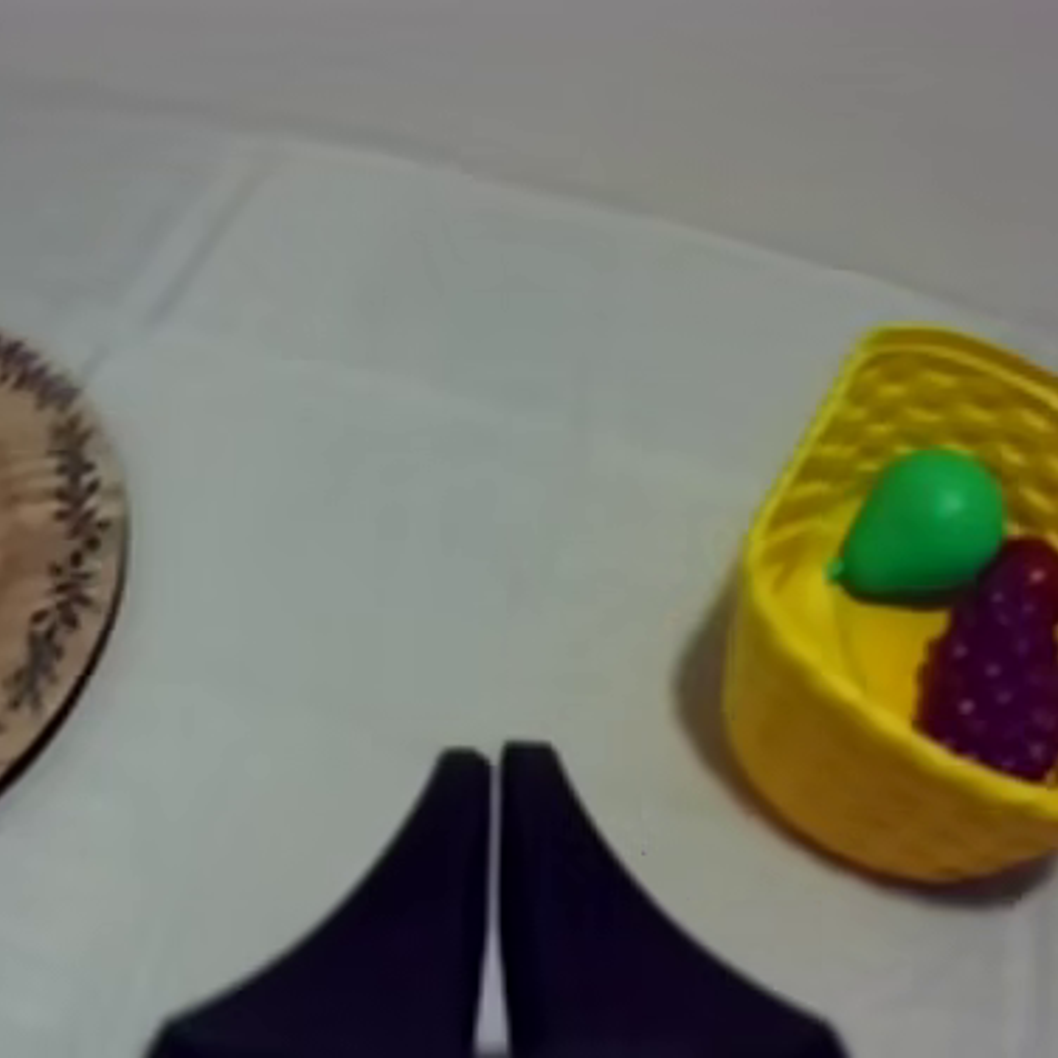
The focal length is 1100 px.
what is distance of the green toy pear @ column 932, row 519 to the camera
approx. 448 mm
